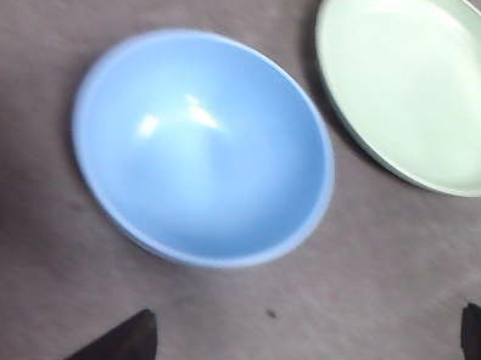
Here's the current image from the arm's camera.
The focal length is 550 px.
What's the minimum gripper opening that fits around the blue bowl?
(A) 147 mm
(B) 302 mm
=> A
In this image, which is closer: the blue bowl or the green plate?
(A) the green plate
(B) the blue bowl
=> B
